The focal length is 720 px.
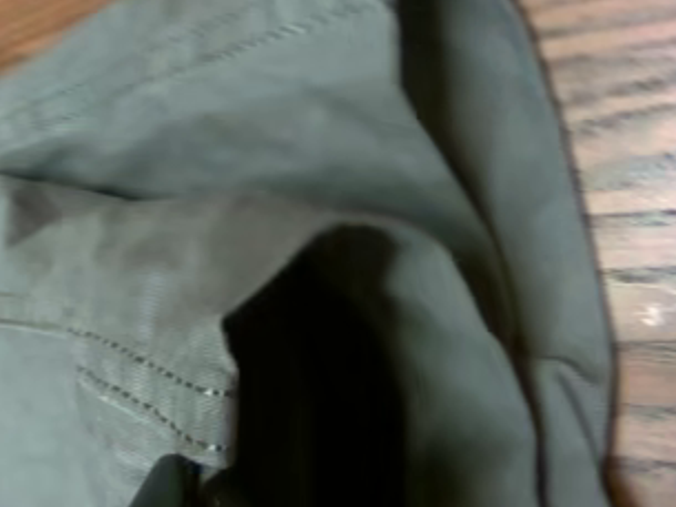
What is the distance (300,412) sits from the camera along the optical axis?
14.4 cm

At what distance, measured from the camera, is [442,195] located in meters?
0.137

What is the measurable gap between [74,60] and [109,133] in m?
0.022

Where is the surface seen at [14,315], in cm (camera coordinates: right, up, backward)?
(-9.4, -1.8, -19.6)

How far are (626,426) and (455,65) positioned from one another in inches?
2.66

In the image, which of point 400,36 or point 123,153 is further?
point 123,153

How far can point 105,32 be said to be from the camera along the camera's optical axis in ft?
0.547

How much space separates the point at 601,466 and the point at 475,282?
0.036 meters

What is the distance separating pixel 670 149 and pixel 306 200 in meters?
0.064

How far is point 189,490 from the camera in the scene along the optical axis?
81 millimetres

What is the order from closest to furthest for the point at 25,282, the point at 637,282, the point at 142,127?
the point at 637,282, the point at 142,127, the point at 25,282

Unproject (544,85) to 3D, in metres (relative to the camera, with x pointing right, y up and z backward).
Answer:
(0.034, 0.029, -0.130)

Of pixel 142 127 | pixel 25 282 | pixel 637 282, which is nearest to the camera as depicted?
pixel 637 282

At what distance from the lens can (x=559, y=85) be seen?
0.129 meters

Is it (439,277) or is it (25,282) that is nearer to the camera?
(439,277)

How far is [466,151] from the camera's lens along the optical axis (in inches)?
5.40

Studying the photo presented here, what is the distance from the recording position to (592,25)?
126mm

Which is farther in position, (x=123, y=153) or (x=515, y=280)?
(x=123, y=153)

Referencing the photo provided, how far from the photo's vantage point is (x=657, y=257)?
0.123 metres

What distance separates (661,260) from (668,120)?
22 millimetres

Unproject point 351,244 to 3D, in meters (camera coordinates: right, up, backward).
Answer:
(0.002, 0.002, -0.143)

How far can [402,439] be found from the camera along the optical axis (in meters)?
0.144

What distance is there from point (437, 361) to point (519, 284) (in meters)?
0.021
